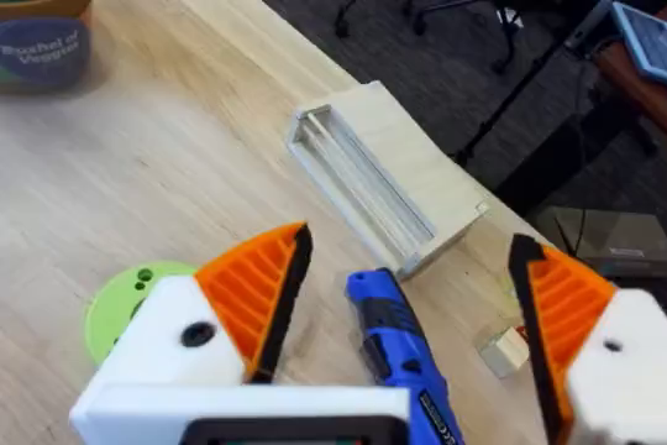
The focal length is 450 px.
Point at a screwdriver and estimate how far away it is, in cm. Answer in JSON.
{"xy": [398, 349], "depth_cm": 35.4}
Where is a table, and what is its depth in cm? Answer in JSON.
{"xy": [111, 173], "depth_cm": 37.0}
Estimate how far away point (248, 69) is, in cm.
49.0
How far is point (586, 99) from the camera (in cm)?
266.3
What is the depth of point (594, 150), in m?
1.370
